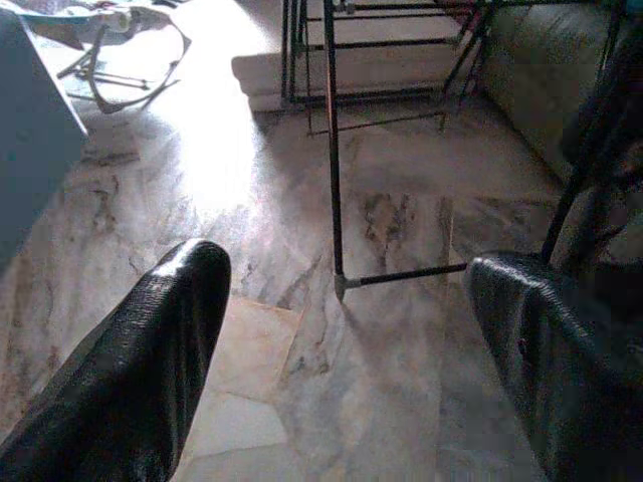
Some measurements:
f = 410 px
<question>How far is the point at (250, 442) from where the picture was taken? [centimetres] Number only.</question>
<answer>70.5</answer>
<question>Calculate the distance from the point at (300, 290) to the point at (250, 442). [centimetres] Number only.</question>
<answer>32.6</answer>
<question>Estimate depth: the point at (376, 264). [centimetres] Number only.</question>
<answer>96.9</answer>
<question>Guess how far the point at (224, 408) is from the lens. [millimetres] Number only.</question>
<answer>743</answer>
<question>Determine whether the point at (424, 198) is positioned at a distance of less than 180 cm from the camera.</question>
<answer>Yes.</answer>
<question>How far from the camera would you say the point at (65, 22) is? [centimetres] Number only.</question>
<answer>112.8</answer>
